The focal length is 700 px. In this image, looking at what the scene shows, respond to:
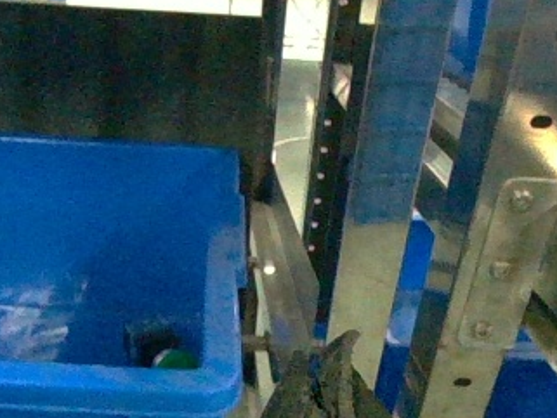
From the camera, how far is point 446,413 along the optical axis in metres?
0.50

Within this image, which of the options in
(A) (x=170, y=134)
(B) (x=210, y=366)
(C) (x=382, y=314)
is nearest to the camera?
(B) (x=210, y=366)

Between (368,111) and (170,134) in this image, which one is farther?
(170,134)

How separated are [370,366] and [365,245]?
87mm

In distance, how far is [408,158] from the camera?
1.177 ft

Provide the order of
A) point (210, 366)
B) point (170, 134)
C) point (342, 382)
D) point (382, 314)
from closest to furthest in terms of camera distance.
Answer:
point (342, 382) < point (210, 366) < point (382, 314) < point (170, 134)

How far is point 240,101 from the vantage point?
59.6 cm

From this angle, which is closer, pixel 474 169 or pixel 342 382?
pixel 342 382

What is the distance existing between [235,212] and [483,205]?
0.534ft

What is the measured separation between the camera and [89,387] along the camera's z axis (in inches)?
10.95

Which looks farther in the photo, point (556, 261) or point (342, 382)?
point (556, 261)

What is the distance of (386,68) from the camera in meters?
0.33

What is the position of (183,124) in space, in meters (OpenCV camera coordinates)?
(-0.083, -0.074, 0.599)

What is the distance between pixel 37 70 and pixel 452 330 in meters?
0.39

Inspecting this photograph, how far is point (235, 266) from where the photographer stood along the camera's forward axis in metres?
0.40

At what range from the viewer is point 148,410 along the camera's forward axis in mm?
282

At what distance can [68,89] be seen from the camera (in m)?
0.58

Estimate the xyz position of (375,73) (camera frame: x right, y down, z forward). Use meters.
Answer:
(0.045, -0.065, 0.332)

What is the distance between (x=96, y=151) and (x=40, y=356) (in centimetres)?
17.7

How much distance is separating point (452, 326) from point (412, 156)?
0.489 ft

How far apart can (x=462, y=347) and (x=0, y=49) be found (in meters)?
0.43

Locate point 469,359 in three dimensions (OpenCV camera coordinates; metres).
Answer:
(0.127, 0.101, 0.473)

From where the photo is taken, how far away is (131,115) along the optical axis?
23.34 inches
